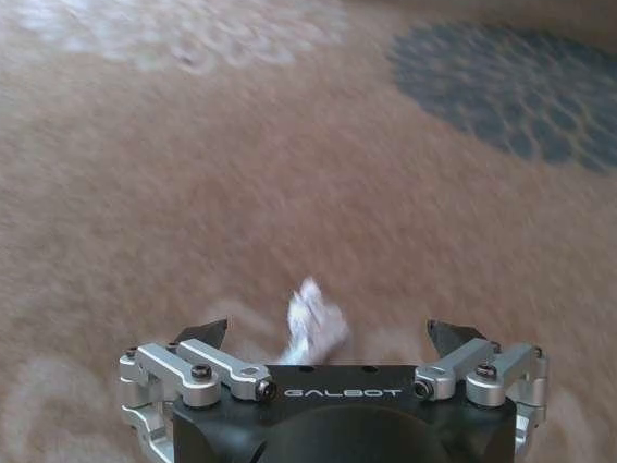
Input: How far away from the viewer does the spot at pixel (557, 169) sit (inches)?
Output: I'd estimate 15.1 inches.
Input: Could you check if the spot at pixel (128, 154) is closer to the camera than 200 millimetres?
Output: no
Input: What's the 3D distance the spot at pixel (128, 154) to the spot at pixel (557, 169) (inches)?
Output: It's about 14.7 inches.
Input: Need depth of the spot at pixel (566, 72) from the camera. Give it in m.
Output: 0.538 metres, roughly.
